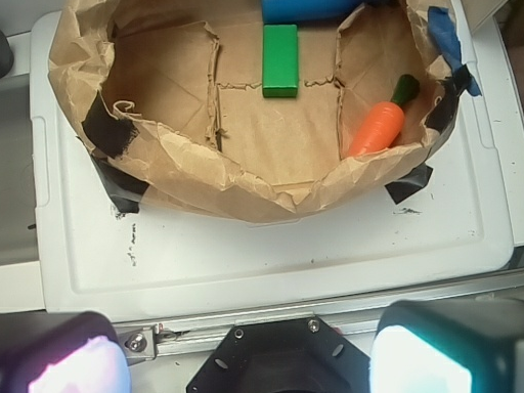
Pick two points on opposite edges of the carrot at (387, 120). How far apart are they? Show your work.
Real size ≈ 3.0 cm
Edge pixels: (370, 110), (402, 129)
Size in the image = sqrt((402 - 370)^2 + (129 - 110)^2) = 37 px
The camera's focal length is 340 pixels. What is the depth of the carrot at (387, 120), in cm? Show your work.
Depth = focal length * real size / size in the image = 340 * 3.0 / 37 = 27.6 cm
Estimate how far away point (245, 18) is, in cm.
31.2
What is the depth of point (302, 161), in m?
0.294
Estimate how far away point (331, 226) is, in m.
0.295
